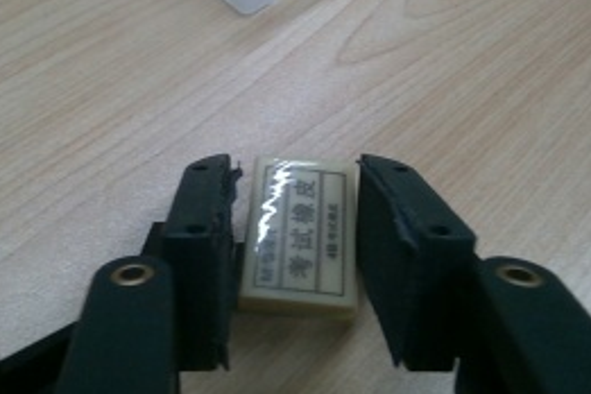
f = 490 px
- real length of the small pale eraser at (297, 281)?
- close to 2.9 centimetres
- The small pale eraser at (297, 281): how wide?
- Around 2.0 centimetres across.
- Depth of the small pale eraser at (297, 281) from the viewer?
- I'd estimate 8.6 centimetres.
